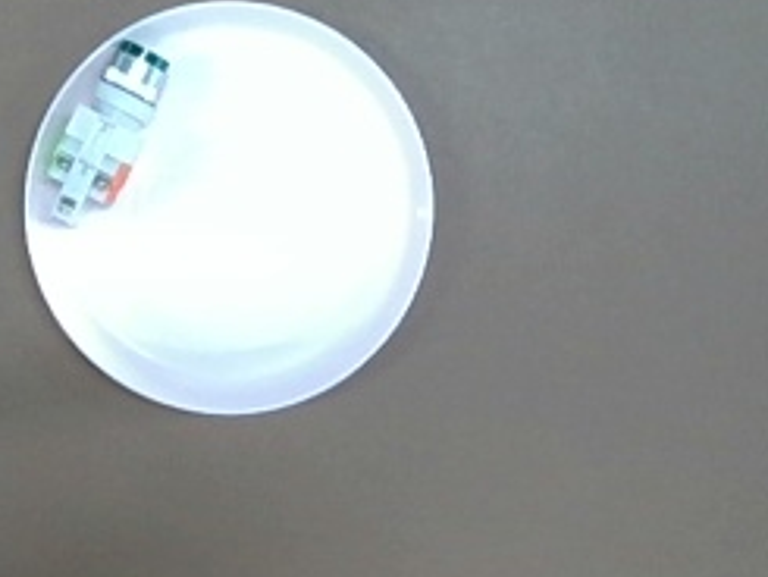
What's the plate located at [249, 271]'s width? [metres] 0.184 m
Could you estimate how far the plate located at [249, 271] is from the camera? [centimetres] 56.8 cm
